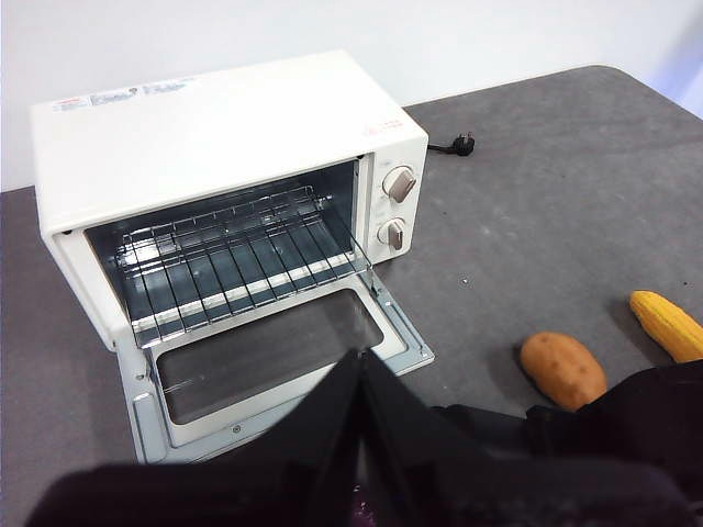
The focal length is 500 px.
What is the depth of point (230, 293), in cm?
56.0
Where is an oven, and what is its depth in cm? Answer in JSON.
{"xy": [221, 111], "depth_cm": 52.1}
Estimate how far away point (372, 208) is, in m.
0.55
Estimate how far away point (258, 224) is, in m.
0.65
